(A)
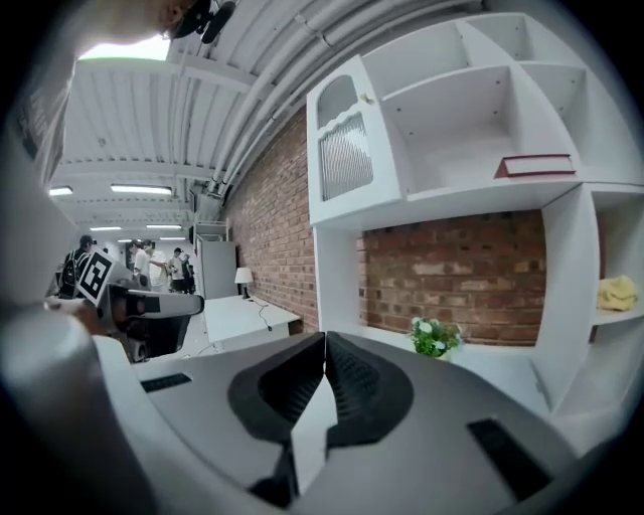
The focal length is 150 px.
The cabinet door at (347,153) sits 383 mm from the camera.
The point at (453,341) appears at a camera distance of 345 mm.
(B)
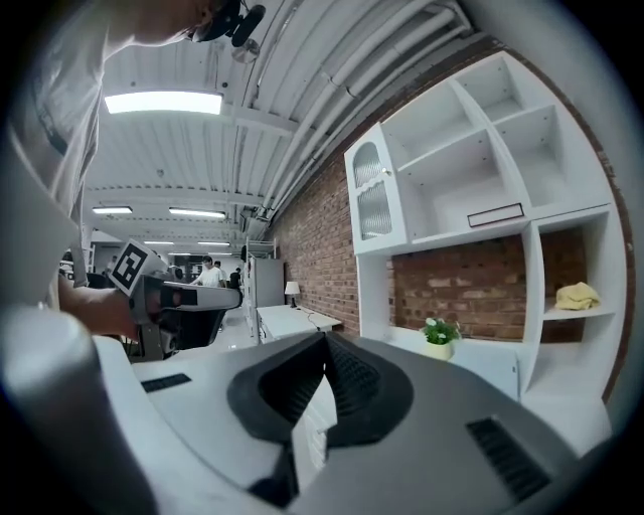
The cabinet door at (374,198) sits 658 mm from the camera.
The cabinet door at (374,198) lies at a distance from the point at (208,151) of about 2441 mm.
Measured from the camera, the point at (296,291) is 2025 mm away.
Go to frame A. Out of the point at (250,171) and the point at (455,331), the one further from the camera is the point at (250,171).
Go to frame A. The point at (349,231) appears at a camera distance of 631 mm.
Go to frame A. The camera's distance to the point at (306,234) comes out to 1011 mm.
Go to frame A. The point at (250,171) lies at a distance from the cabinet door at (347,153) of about 2080 mm.
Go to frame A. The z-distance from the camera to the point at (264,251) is 1483 mm.
